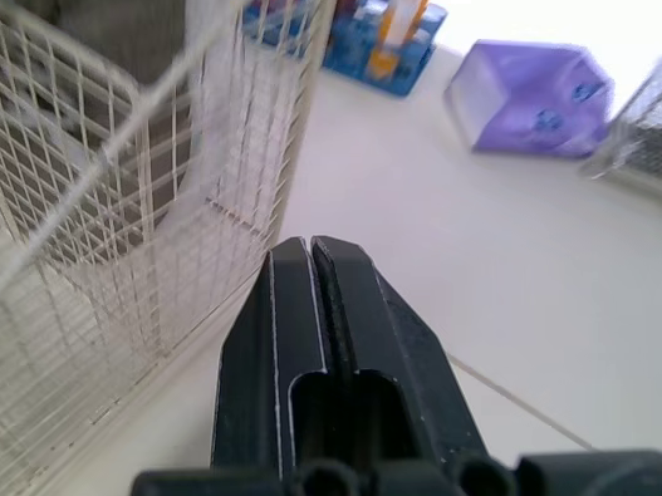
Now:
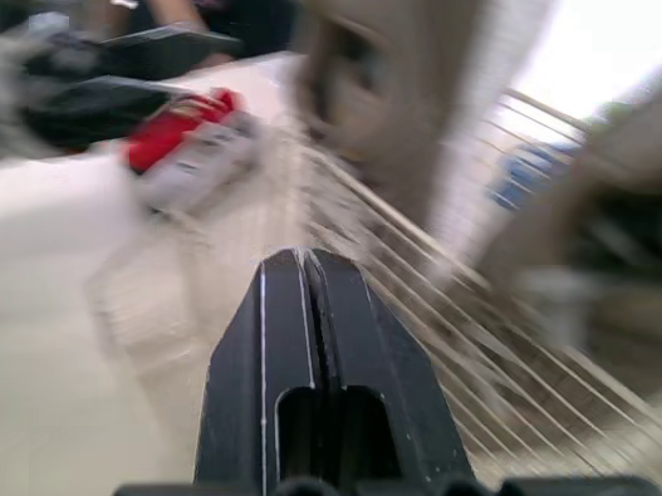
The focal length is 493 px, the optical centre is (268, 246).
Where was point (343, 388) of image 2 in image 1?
on the gripper
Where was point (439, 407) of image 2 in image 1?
on the gripper
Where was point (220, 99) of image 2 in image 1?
out of view
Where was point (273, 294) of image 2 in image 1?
on the gripper
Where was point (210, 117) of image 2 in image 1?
out of view
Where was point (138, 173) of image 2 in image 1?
out of view
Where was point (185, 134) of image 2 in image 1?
out of view
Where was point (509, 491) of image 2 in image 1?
on the gripper
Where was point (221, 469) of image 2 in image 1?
on the gripper
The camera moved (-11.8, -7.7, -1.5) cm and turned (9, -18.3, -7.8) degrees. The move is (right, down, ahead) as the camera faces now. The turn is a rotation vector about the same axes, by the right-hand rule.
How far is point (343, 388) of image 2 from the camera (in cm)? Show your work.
Match in image 1: it moves with the camera, so can't triangulate
Depth by eye ≈ 6.5 cm
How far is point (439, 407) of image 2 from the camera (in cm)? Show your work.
Match in image 1: it moves with the camera, so can't triangulate
Depth by eye ≈ 6.5 cm
